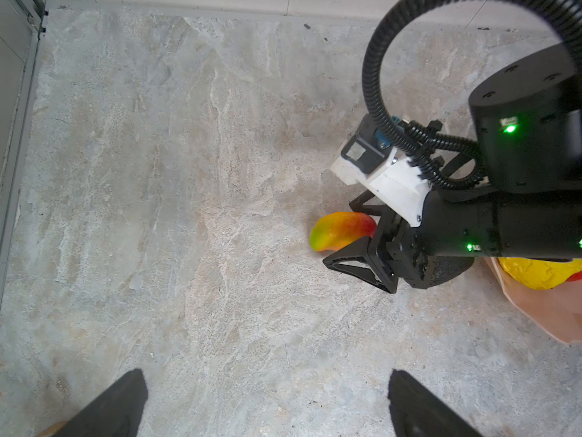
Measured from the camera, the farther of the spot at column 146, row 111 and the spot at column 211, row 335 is the spot at column 146, row 111.
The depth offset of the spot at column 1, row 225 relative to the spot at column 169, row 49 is -3.1 in.
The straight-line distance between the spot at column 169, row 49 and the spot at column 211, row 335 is 14.4 in.
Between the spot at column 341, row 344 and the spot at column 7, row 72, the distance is 21.5 in.
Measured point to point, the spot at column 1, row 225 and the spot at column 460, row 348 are 22.9 in apart.
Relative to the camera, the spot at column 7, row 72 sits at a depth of 12.8 in.
